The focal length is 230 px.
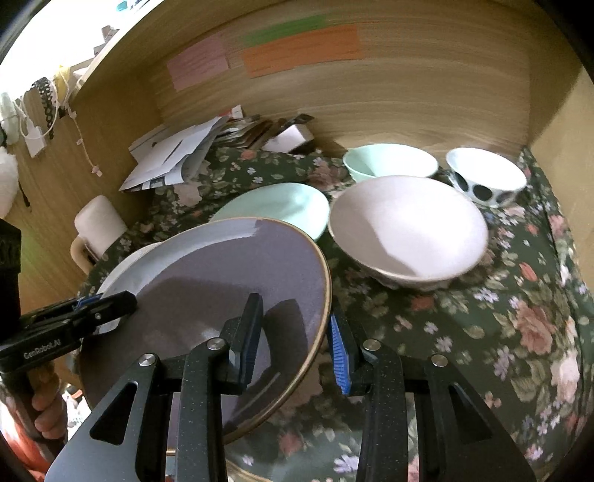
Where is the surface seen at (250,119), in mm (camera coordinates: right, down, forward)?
(-74, -221, 358)

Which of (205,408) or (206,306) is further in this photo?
(206,306)

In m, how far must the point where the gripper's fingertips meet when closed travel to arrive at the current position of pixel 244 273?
0.041

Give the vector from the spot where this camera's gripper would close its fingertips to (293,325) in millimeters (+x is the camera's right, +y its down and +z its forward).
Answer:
(0, 1, -27)

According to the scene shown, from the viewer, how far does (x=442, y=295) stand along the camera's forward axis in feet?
0.564

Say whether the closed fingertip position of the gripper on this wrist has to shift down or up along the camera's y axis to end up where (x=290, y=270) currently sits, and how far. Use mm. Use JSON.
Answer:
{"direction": "up", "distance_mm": 22}

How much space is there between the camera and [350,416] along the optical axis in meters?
0.123

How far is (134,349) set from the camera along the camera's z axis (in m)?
0.124

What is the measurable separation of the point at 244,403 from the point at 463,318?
0.180 metres

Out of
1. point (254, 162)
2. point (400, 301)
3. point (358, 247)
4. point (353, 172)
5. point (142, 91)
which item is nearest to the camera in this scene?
point (400, 301)

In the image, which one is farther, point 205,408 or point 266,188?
point 266,188

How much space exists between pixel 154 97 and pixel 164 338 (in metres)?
0.539

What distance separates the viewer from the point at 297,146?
33.8 centimetres

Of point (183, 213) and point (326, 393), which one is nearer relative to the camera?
point (326, 393)

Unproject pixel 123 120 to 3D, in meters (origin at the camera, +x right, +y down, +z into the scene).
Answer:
(-0.356, -0.262, 0.332)

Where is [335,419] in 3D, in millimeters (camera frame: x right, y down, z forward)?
(31, 123, 125)

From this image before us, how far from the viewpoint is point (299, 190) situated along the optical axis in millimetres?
342

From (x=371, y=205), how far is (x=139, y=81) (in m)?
0.564

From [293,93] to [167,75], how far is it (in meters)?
0.293

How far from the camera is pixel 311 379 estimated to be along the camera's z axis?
0.153 meters

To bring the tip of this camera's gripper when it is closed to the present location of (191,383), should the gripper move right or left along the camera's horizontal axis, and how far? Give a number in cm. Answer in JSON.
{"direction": "left", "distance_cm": 3.1}

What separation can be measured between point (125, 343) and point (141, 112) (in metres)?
0.494

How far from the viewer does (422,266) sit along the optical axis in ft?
0.667

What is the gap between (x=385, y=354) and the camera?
0.068 metres

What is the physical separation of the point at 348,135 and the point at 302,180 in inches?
4.86

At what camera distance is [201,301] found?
0.144m

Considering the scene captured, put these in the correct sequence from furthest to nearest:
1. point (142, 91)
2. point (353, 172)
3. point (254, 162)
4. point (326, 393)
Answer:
point (142, 91)
point (254, 162)
point (353, 172)
point (326, 393)
